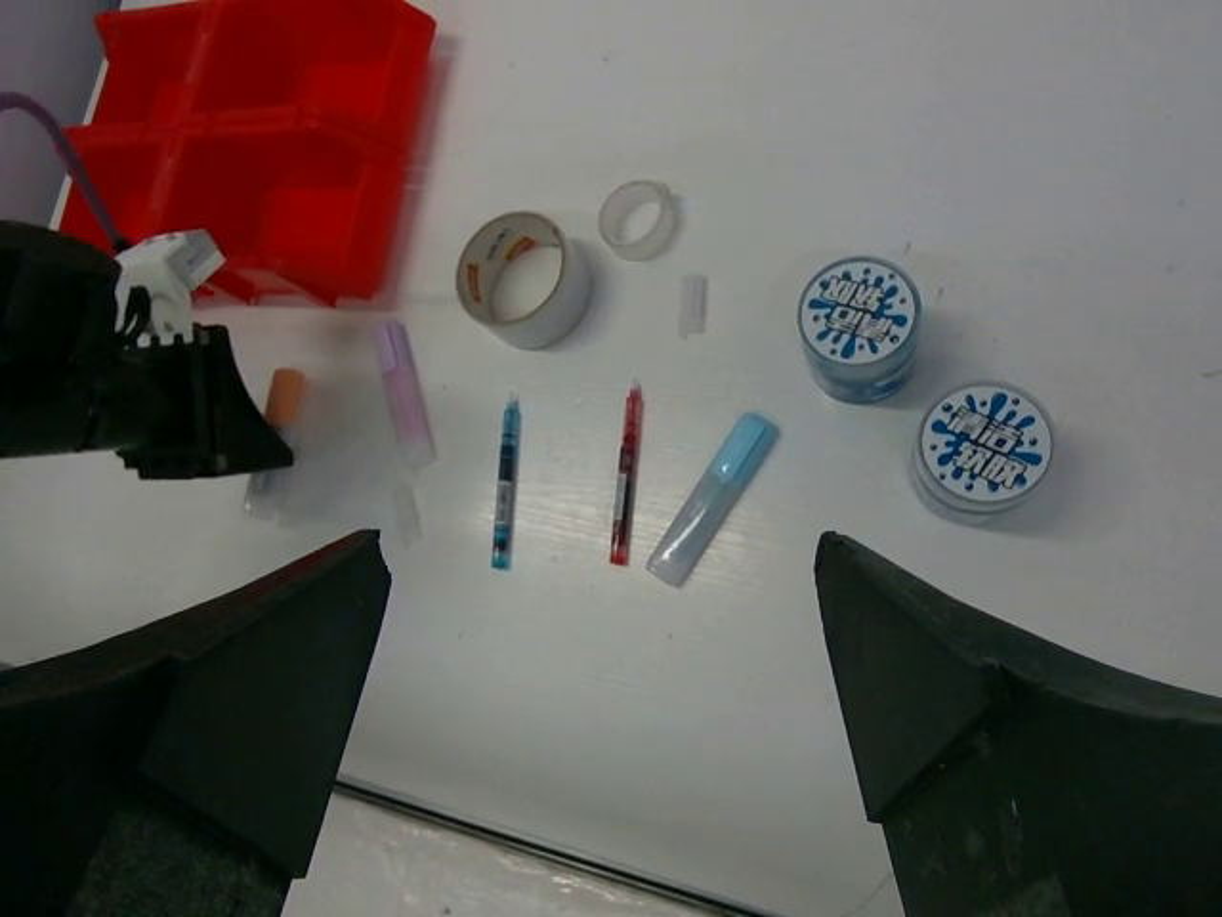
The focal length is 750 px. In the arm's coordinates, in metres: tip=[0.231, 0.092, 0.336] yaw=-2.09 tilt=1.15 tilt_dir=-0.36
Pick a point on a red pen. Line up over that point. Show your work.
Red pen: pixel (631, 449)
Where the gripper would land: (797, 614)
Gap right in the picture: about -0.101 m
Gap up in the picture: about 0.106 m
Picture right, in the arm's axes = (cos(yaw), sin(yaw)) = (cos(-2.09), sin(-2.09)) = (-0.496, -0.868)
Picture up, in the arm's axes = (-sin(yaw), cos(yaw)) = (0.868, -0.496)
Move = gap right * picture right + gap up * picture up = -0.101 * (-0.496, -0.868) + 0.106 * (0.868, -0.496) = (0.142, 0.035) m
Target = tip + move = (0.231, 0.092) + (0.142, 0.035) = (0.373, 0.127) m
Distance to move = sqrt(0.142^2 + 0.035^2) = 0.146 m
Lined up already (within 0.02 m)? 0.146 >= 0.02, so no
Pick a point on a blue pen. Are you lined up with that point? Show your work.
Blue pen: pixel (506, 478)
Where the gripper would land: (797, 614)
Gap right in the picture: about -0.192 m
Gap up in the picture: about 0.093 m
Picture right, in the arm's axes = (cos(yaw), sin(yaw)) = (cos(-2.09), sin(-2.09)) = (-0.496, -0.868)
Picture up, in the arm's axes = (-sin(yaw), cos(yaw)) = (0.868, -0.496)
Move = gap right * picture right + gap up * picture up = -0.192 * (-0.496, -0.868) + 0.093 * (0.868, -0.496) = (0.176, 0.121) m
Target = tip + move = (0.231, 0.092) + (0.176, 0.121) = (0.407, 0.213) m
Distance to move = sqrt(0.176^2 + 0.121^2) = 0.214 m
Lined up (within 0.02 m)? 0.214 >= 0.02, so no
